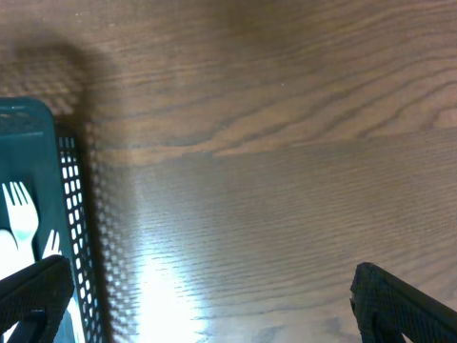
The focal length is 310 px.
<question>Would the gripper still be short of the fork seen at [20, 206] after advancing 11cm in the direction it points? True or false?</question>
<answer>True</answer>
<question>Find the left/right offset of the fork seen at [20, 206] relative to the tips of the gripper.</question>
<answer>17.6cm left</answer>
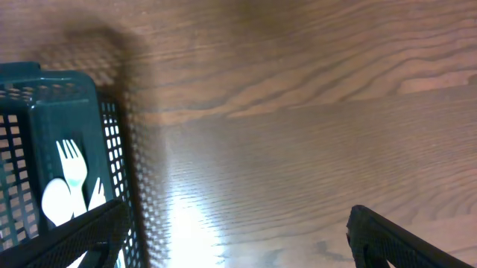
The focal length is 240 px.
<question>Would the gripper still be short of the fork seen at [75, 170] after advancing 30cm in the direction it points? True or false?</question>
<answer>False</answer>
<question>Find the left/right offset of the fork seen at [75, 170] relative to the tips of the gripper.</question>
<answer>18.7cm left</answer>
